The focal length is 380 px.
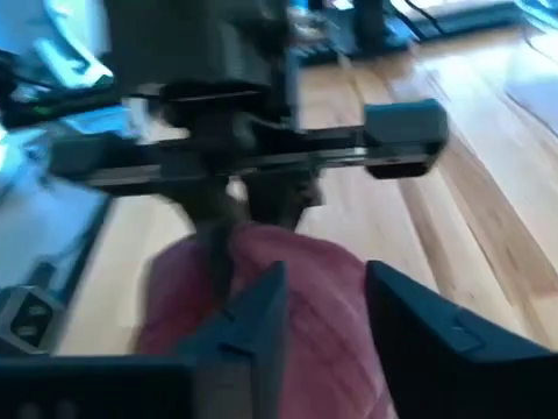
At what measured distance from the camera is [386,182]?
0.382 m

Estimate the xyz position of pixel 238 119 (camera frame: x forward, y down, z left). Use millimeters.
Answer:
(161, -38, 17)

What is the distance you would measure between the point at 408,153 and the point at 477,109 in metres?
0.344

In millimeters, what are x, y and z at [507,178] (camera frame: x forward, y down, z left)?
(350, -29, -218)

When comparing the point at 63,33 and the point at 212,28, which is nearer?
the point at 212,28

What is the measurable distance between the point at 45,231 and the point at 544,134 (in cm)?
222.1

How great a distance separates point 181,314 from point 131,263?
0.716 feet

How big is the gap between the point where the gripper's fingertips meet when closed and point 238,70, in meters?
0.074

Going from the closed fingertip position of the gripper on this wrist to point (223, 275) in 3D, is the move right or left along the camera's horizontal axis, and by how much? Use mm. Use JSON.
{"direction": "left", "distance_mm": 40}

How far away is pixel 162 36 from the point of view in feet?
0.388

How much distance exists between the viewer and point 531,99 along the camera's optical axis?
425mm

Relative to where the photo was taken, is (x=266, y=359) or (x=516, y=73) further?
(x=516, y=73)

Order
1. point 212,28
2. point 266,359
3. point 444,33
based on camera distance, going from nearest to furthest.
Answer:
point 266,359 < point 212,28 < point 444,33

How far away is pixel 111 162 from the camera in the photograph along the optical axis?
18.0 cm

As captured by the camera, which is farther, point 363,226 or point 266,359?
point 363,226

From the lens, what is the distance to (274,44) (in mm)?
147

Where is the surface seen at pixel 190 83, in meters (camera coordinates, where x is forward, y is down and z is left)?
(0.124, -0.041, 0.029)

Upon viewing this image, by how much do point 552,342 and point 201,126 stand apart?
0.256 metres

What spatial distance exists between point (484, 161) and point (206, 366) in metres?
0.405

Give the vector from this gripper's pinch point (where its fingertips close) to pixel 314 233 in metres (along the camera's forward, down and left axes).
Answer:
(0.244, 0.003, -0.018)

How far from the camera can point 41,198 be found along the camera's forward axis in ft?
7.422

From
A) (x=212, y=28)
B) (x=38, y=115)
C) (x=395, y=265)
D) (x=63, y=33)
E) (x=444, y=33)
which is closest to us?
(x=212, y=28)

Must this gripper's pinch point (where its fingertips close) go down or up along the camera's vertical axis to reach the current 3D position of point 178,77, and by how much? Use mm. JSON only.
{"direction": "up", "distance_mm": 61}

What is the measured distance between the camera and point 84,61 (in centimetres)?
239.9

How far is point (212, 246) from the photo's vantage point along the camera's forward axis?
0.558 ft

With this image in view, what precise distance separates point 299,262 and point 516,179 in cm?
29.2

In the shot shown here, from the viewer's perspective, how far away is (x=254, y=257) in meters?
0.159
